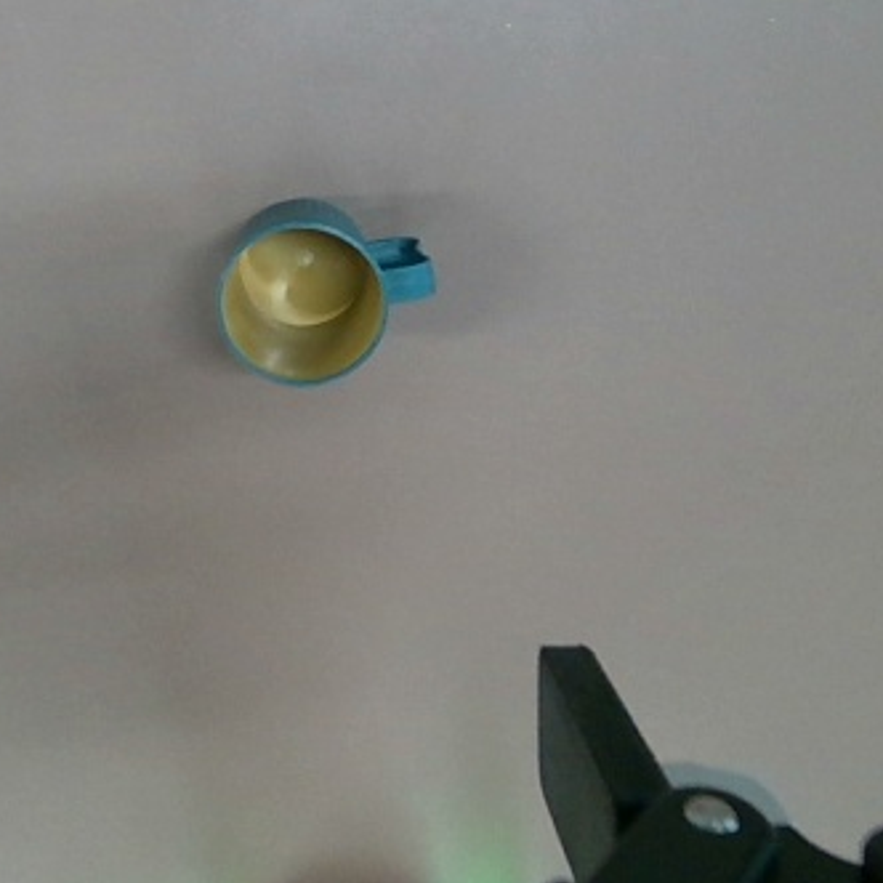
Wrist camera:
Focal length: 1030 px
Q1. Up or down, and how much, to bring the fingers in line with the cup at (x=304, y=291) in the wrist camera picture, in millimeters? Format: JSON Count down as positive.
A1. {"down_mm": -13}

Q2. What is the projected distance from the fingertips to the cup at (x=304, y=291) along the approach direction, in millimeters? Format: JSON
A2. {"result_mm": 422}

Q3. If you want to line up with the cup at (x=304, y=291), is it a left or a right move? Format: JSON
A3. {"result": "right"}

